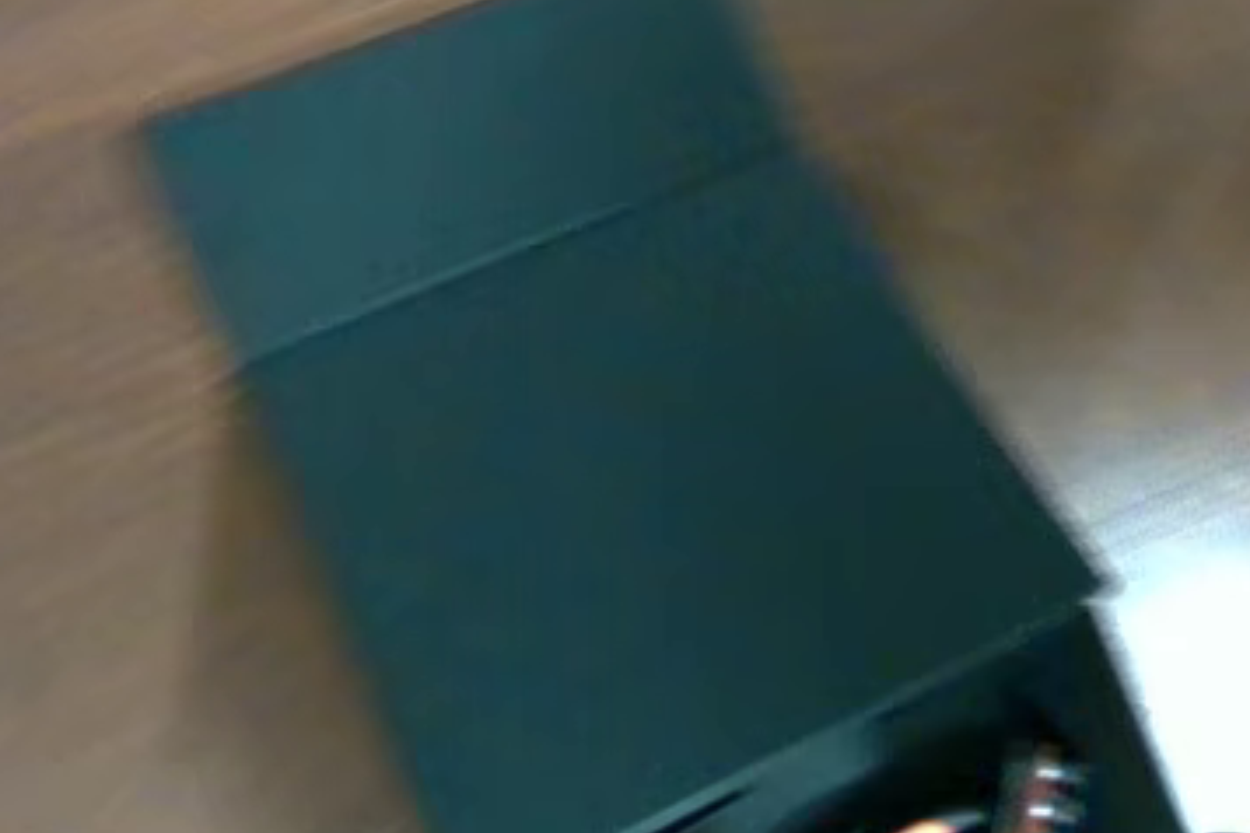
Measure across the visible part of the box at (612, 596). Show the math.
True size: about 19.2 cm
Edges: (381, 695), (990, 436)
Size in the image = sqrt((990 - 381)^2 + (695 - 436)^2) = 662 px
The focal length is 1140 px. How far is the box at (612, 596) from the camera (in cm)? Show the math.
Distance from the camera = focal length * true size / size in the image = 1140 * 19.2 / 662 = 33.1 cm
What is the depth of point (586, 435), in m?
0.341
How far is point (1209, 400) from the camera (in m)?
0.424
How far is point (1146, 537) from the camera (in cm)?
41.8
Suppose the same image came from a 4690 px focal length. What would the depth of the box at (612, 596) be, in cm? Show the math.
Distance from the camera = focal length * true size / size in the image = 4690 * 19.2 / 662 = 136.0 cm
